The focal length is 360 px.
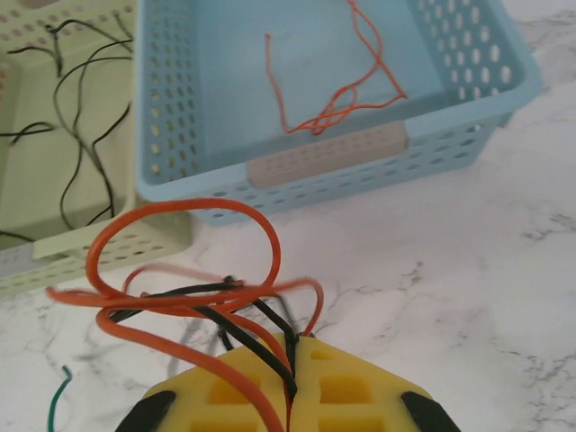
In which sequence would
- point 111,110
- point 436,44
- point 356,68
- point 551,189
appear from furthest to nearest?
point 111,110 → point 356,68 → point 436,44 → point 551,189

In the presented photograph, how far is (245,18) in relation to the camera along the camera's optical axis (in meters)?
0.338

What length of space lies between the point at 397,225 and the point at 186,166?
152mm

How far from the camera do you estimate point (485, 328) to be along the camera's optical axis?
0.203 meters

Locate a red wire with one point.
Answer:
(333,99)

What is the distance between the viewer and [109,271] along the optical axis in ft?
0.911

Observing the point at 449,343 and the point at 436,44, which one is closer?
the point at 449,343

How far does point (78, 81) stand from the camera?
0.367 m

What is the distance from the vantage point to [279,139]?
280 millimetres

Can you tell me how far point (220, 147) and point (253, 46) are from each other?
0.350 ft

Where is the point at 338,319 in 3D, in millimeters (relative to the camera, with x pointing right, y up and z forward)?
(32, -64, 225)

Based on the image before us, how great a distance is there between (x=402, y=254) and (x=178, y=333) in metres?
0.163

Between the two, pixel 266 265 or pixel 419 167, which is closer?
pixel 419 167

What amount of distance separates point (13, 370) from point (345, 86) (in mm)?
338

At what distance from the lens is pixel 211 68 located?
0.325 m

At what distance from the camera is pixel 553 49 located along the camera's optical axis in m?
0.254

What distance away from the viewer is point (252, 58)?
31.8 centimetres

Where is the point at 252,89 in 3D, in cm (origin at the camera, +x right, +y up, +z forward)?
(-3.1, 11.1, 30.5)

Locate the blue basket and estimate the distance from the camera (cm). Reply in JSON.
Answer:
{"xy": [324, 162], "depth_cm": 17.4}
